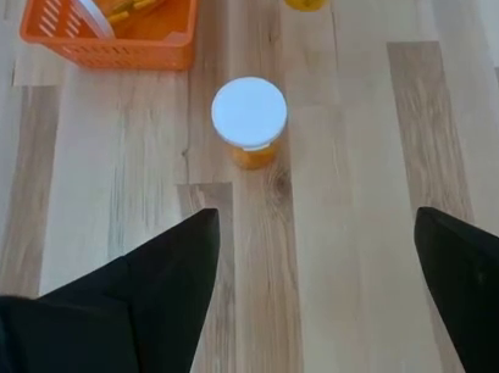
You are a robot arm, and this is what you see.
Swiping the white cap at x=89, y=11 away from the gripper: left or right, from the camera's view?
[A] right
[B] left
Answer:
B
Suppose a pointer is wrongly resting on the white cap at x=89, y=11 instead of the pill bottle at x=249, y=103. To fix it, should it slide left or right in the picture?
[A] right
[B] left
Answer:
A
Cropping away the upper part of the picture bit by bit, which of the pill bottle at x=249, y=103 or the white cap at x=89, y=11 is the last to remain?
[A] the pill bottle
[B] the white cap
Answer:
A
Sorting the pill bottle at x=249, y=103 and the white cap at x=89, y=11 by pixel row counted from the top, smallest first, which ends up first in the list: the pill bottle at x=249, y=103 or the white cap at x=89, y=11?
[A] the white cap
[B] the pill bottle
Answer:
A
